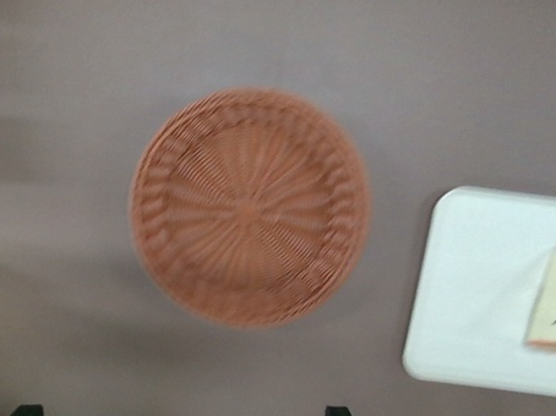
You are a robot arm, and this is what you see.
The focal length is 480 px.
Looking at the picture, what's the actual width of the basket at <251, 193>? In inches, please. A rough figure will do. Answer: Looks like 11 in.
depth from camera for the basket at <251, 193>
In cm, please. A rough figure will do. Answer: About 62 cm.
